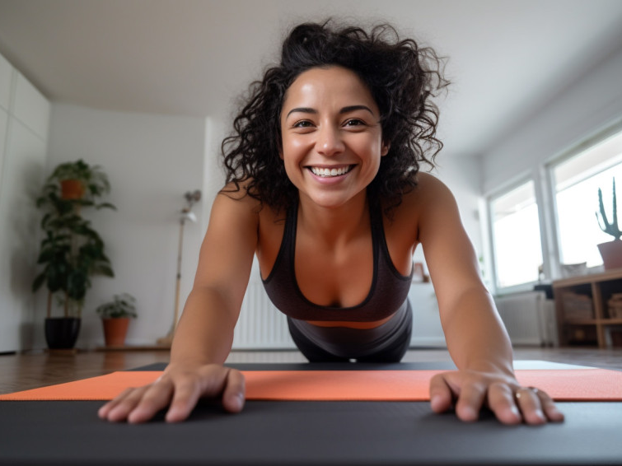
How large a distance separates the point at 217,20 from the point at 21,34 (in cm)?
162

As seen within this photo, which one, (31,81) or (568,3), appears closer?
(568,3)

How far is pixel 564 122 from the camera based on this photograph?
4.55m

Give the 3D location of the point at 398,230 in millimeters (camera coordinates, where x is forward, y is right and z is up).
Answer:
(1188, 221, 7)

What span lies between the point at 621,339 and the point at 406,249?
3.53m

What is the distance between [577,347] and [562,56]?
8.10 feet

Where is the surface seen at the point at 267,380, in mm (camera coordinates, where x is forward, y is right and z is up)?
(1044, -97, -328)

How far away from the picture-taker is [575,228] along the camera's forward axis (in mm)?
4523

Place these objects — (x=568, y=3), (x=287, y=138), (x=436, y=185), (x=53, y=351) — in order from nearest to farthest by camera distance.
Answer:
1. (x=287, y=138)
2. (x=436, y=185)
3. (x=568, y=3)
4. (x=53, y=351)

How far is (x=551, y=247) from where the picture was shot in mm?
4793

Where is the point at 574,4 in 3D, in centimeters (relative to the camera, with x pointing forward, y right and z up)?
(339, 191, 165)

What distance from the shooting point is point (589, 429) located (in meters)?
0.54

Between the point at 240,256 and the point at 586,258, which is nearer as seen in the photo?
the point at 240,256

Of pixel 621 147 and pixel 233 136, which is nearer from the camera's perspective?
pixel 233 136

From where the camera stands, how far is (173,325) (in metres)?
4.68

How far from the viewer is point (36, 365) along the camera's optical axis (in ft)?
8.18

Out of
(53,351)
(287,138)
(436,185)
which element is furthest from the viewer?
(53,351)

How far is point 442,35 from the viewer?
378 centimetres

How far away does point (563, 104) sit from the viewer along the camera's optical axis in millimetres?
4559

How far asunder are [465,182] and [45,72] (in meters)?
4.89

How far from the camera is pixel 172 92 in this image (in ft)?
15.5

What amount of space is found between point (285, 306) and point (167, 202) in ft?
13.1

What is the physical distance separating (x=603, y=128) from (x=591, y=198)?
0.64 metres
